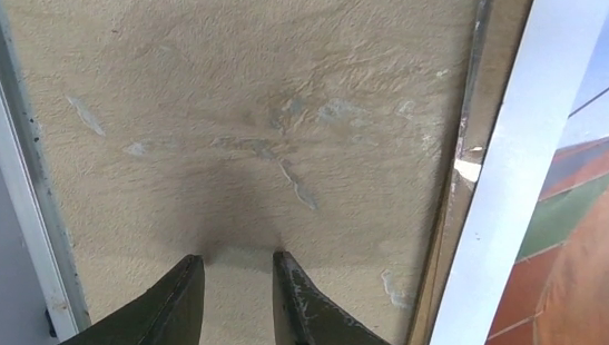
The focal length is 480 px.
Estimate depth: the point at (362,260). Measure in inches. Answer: 5.8 inches
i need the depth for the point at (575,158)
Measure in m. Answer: 0.130 meters
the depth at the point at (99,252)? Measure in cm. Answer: 14.9 centimeters
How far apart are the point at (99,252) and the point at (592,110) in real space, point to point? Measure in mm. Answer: 146 millimeters
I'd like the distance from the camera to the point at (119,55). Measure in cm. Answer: 12.0 centimeters
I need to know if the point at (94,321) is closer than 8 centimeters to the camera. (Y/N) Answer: N
